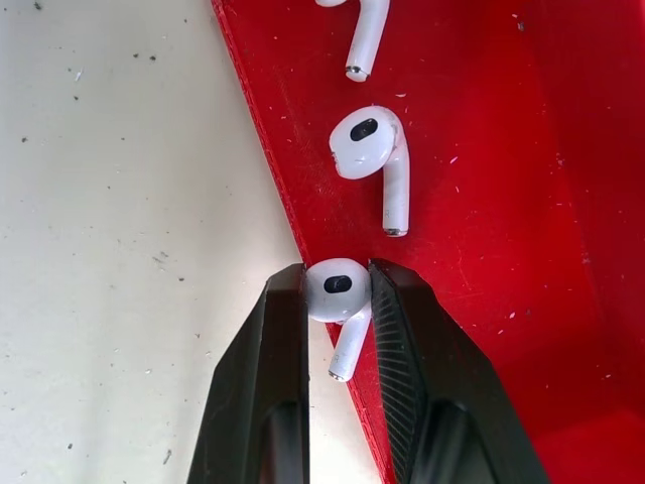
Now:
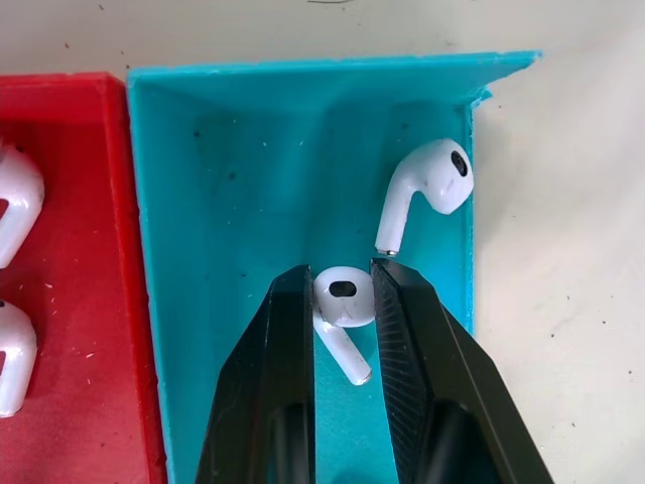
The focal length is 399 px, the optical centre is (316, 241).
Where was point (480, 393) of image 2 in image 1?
on the gripper
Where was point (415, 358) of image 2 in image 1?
on the gripper
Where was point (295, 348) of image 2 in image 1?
on the gripper
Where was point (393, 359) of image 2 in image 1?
on the gripper
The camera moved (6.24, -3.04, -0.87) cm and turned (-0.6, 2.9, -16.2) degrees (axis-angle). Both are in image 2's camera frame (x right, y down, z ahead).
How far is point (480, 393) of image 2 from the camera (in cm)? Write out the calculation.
Same point in image 1: it moves with the camera, so can't triangulate
Depth by eye ≈ 6.1 cm
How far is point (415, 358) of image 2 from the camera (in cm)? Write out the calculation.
Same point in image 1: it moves with the camera, so can't triangulate
Depth by eye ≈ 6.4 cm
